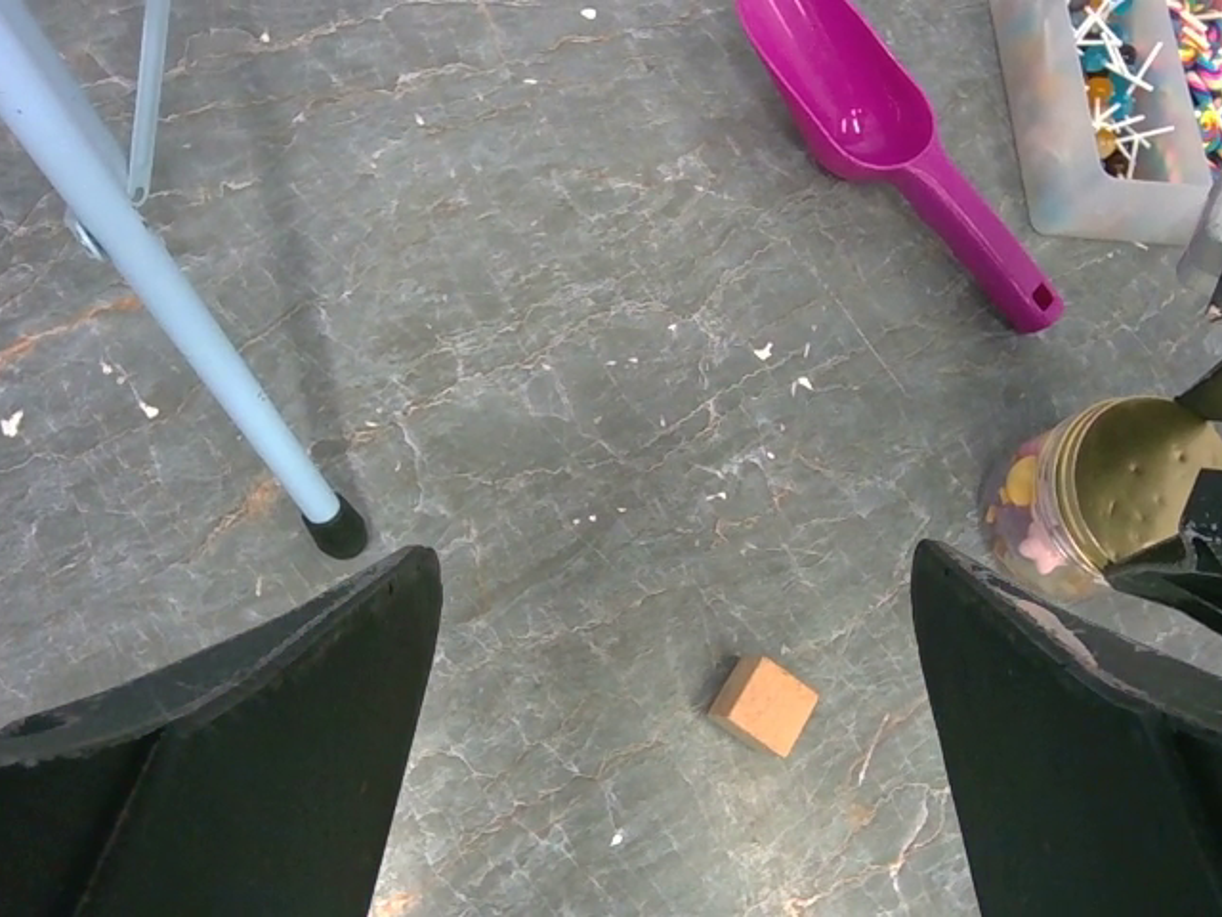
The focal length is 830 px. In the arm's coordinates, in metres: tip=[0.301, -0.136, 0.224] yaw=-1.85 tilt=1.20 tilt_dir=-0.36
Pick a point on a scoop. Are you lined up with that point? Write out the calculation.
Scoop: at (858, 104)
Going straight down, the gripper lands at: (569, 654)
Offset right in the image ≈ 0.135 m
Offset up in the image ≈ 0.276 m
Image right, in the arm's axes = (cos(yaw), sin(yaw)) = (cos(-1.85), sin(-1.85)) = (-0.276, -0.961)
Image up, in the arm's axes = (-sin(yaw), cos(yaw)) = (0.961, -0.276)
Move = offset right * image right + offset up * image up = 0.135 * (-0.276, -0.961) + 0.276 * (0.961, -0.276) = (0.228, -0.206) m
Goal = tip + move = (0.301, -0.136) + (0.228, -0.206) = (0.529, -0.342) m
Distance to move = sqrt(0.228^2 + (-0.206)^2) = 0.307 m
Lined up (within 0.02 m)? 0.307 >= 0.02, so no
